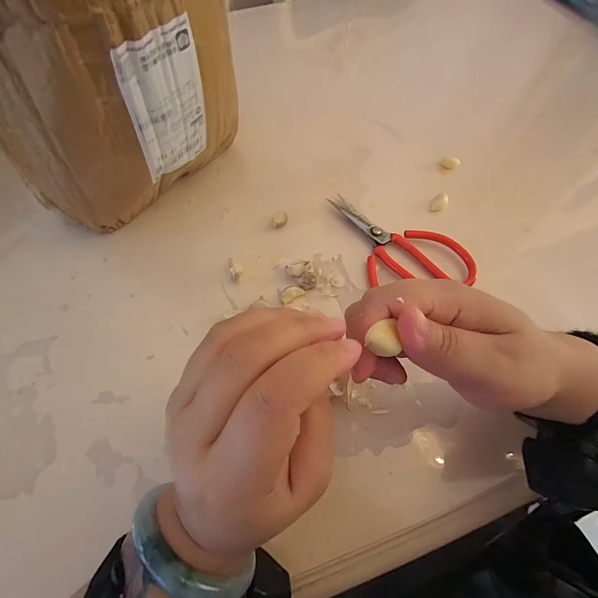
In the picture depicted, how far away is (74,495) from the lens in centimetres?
24.3

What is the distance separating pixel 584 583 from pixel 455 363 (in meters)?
0.343

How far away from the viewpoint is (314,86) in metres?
0.994

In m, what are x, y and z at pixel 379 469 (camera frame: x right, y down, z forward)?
(0.065, 0.137, 0.250)

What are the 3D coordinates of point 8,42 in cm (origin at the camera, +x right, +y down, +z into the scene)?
(-17.7, -15.6, 18.9)

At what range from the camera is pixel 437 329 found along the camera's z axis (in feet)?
0.484

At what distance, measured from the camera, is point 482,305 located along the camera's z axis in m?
0.153

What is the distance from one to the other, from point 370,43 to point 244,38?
0.452 metres

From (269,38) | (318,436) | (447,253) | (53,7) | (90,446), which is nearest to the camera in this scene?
(318,436)

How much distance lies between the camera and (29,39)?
18.3cm

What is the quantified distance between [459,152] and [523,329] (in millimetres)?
2284

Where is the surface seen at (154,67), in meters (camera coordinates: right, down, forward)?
(-0.105, -0.169, 0.227)

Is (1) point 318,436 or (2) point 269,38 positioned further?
(2) point 269,38

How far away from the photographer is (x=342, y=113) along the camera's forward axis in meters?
1.115

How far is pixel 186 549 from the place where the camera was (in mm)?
153

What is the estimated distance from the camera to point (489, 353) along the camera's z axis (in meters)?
0.145

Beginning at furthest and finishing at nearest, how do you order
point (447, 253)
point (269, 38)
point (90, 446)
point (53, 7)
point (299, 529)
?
point (269, 38) > point (447, 253) > point (90, 446) > point (299, 529) > point (53, 7)

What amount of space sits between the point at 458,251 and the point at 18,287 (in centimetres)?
48.1

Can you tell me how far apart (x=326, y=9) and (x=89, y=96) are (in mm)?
910

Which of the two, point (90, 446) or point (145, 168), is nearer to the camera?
point (90, 446)

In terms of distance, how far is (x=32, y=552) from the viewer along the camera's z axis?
0.225 m

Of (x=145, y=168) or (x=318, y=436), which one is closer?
(x=318, y=436)

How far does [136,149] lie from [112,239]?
5.16 inches
